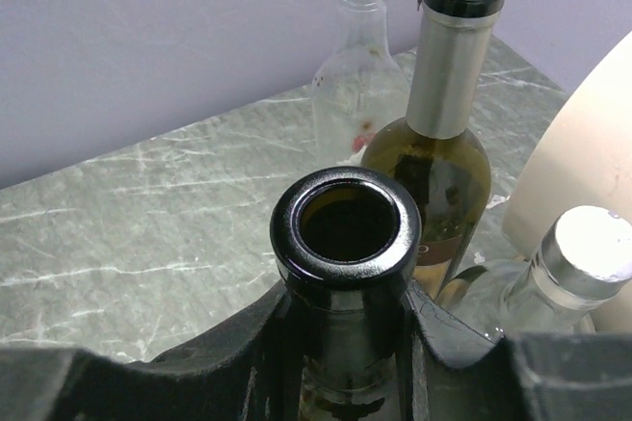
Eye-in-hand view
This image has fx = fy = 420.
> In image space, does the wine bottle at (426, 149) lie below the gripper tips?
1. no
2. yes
1.
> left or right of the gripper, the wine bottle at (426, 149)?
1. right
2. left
1.
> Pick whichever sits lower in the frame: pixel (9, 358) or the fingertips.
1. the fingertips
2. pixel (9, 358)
2.
